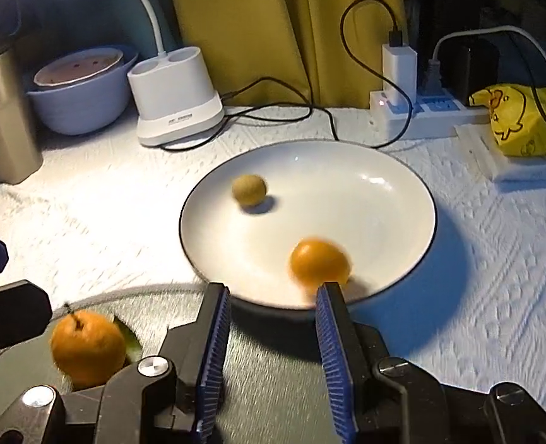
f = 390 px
How much distance separates the camera from the spot at pixel <396, 412>? Measure in centimeters.
about 7 cm
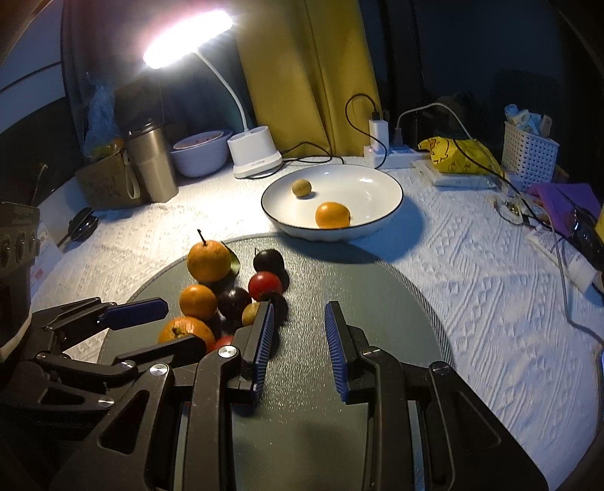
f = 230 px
How much distance separates the camera from the spot at pixel <349, 87>? Measure in centimeters.
about 35 cm
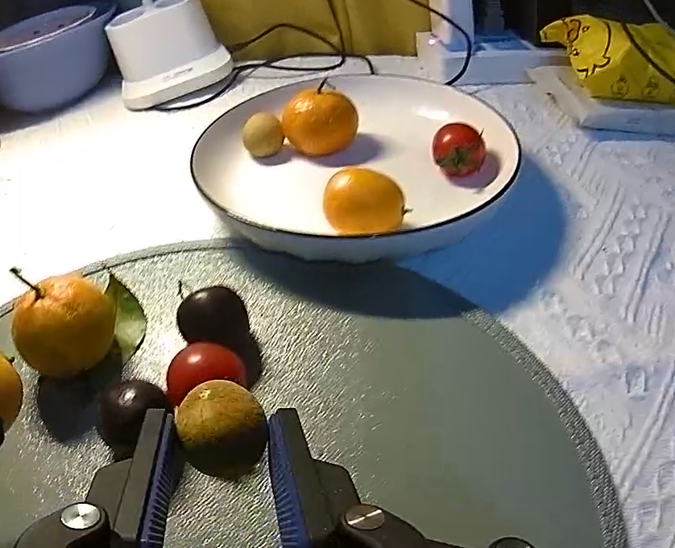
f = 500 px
How much distance separates the camera from the spot at pixel <515, 457>? Measure in centimeters.
about 15 cm
